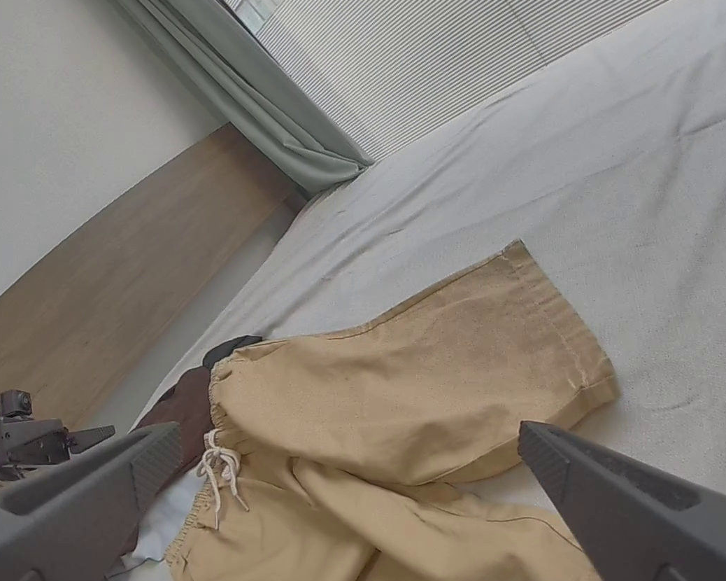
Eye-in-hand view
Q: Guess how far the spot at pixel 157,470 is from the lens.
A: 8.2 centimetres
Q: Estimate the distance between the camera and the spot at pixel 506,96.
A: 84.0 centimetres
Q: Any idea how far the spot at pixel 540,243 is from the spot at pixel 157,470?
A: 38.9 centimetres
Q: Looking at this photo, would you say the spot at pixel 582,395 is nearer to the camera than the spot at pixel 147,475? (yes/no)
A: No
